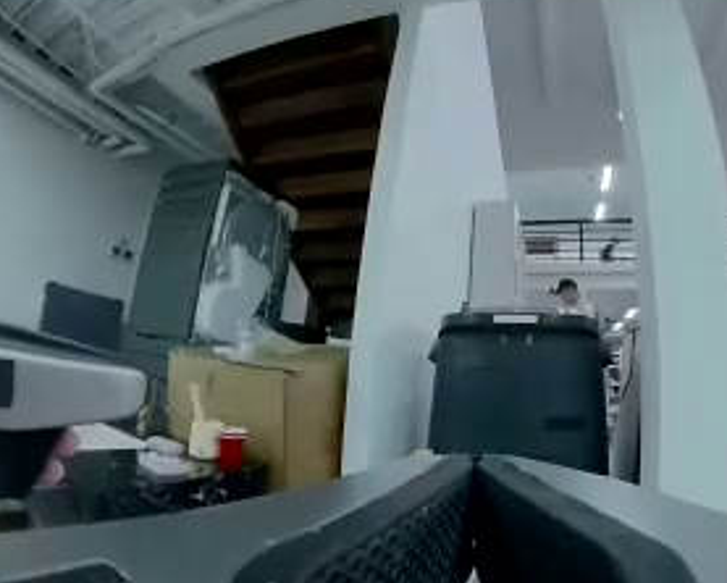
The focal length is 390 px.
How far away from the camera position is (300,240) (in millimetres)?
3237

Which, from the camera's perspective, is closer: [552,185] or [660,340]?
[660,340]

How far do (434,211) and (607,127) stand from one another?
4.511m

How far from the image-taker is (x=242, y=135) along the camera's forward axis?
2.632m

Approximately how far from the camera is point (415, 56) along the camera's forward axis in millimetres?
1444

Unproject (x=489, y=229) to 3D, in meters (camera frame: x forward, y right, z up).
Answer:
(2.322, 0.761, 0.380)

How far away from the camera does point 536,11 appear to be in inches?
126.62

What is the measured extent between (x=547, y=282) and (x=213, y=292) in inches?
201.24

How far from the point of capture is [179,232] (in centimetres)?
189.9

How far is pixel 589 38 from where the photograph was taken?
322.9cm

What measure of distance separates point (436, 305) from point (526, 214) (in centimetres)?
521.7

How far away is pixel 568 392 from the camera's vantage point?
1033 mm

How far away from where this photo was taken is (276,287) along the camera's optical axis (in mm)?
2141

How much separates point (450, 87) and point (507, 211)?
84.2 centimetres

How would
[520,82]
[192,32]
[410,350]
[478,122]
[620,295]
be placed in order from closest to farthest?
[410,350] < [192,32] < [478,122] < [520,82] < [620,295]

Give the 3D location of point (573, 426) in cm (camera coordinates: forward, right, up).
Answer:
(100.8, 58.5, -40.6)

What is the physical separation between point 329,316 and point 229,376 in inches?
90.05

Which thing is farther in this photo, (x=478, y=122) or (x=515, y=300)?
(x=478, y=122)

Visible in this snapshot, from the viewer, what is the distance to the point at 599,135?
470.3 cm

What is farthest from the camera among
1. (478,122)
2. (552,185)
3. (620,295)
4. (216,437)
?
(552,185)

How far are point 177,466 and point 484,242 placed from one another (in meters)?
1.959

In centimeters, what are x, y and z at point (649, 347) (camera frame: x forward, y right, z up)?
(74.7, 64.1, -14.2)

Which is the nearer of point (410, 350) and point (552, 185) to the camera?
point (410, 350)
